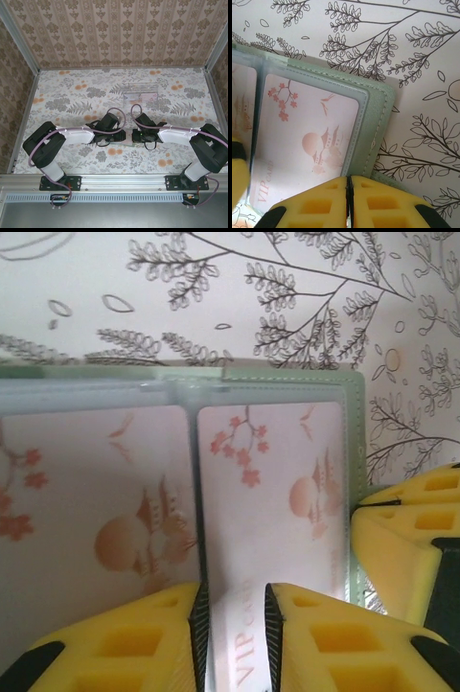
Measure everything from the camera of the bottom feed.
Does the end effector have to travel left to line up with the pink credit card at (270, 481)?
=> no
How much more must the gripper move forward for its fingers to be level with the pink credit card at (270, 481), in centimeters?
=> 3.4 centimeters
